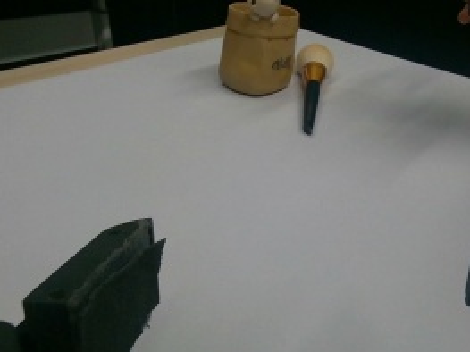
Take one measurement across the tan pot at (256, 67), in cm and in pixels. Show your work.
Physical size ≈ 7.4 cm
Edges: (223, 45), (294, 52)
Size in pixels = √((294 − 223)² + (52 − 45)²) = 71 px
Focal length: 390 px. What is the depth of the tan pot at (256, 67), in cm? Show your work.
Distance from the camera = focal length × physical size / size in pixels = 390 × 7.4 / 71 = 40.6 cm
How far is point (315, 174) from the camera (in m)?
0.310
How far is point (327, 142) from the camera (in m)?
0.354
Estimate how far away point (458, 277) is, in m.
0.242
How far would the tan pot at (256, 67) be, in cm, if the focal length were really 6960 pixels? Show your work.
Distance from the camera = focal length × physical size / size in pixels = 6960 × 7.4 / 71 = 725.4 cm
